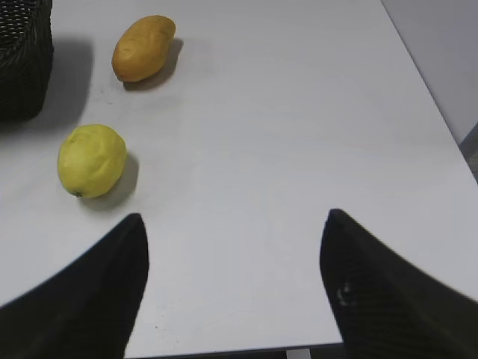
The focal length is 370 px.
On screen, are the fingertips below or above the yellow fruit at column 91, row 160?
Below

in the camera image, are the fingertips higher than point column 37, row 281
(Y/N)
Y

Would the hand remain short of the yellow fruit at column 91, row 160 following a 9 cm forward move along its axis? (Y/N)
Y

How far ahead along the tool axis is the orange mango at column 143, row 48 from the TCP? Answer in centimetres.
Approx. 36.0 cm

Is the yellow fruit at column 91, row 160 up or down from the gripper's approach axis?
Down

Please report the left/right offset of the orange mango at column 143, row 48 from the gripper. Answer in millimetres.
Left: 104 mm

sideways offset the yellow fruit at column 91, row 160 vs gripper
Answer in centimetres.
Left: 12.9 cm

